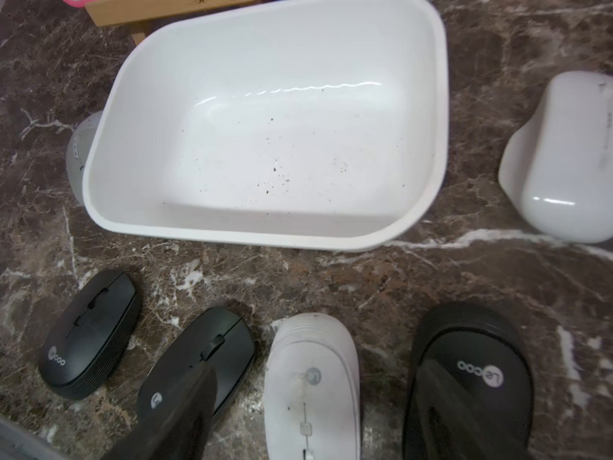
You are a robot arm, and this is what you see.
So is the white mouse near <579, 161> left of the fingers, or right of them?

right

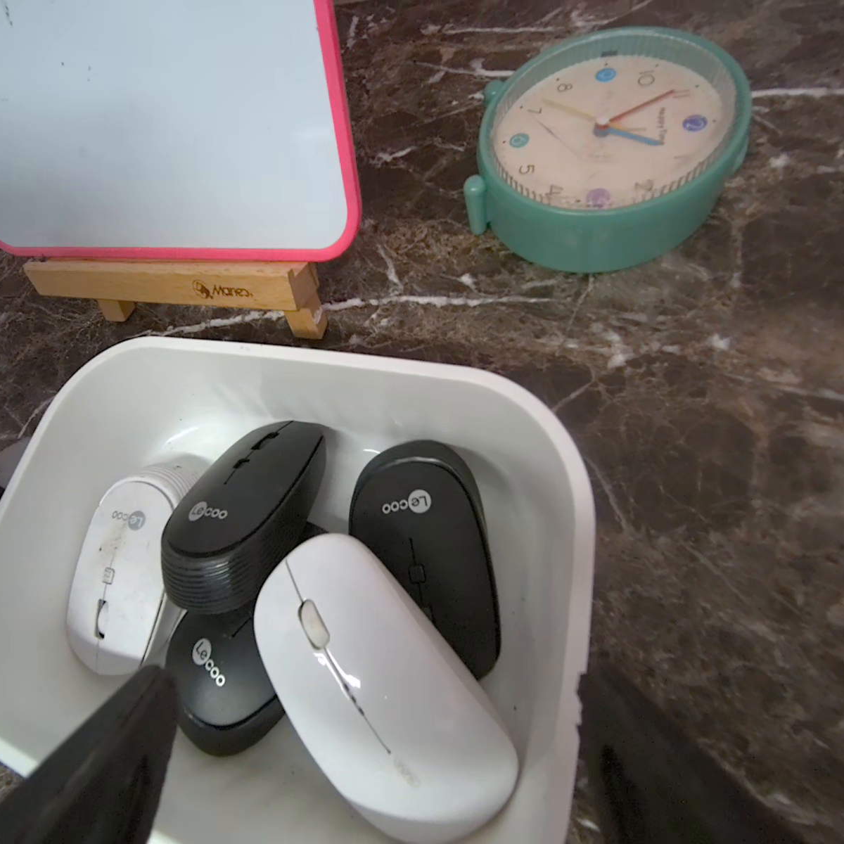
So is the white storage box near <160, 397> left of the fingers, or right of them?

left

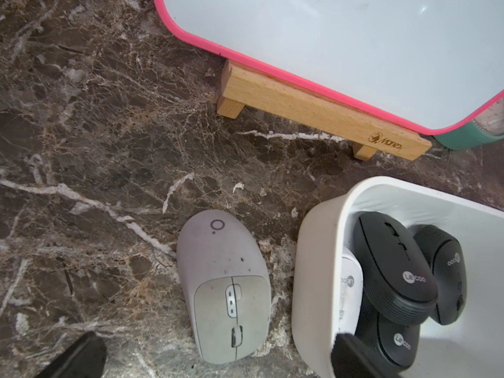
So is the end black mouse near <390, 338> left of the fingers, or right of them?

right

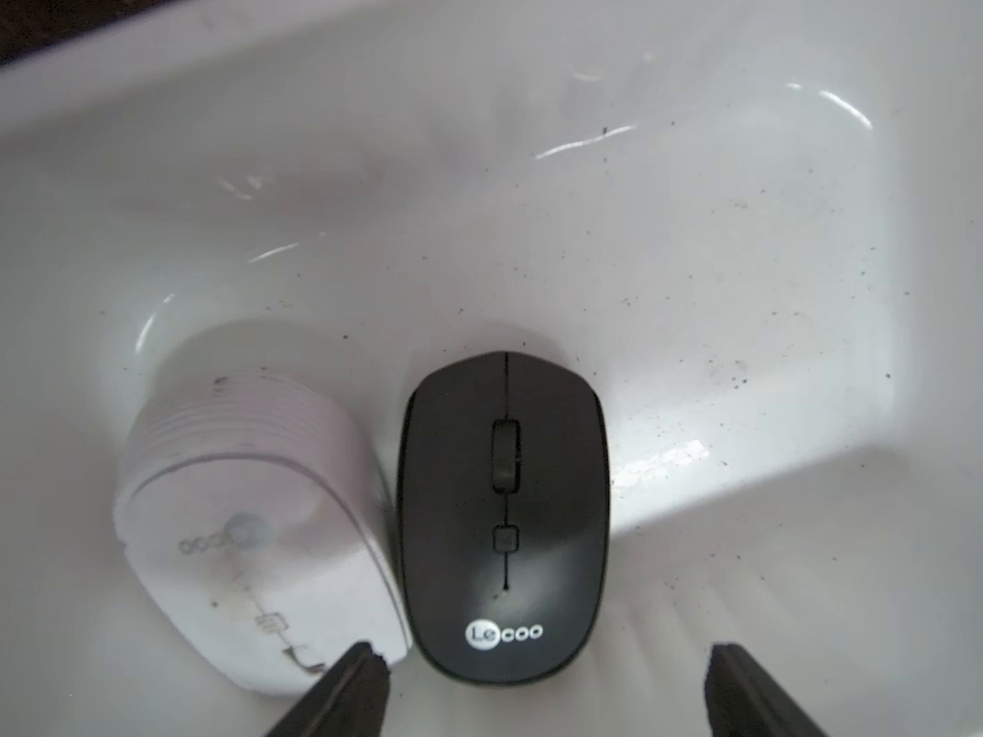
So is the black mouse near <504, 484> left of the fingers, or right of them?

left

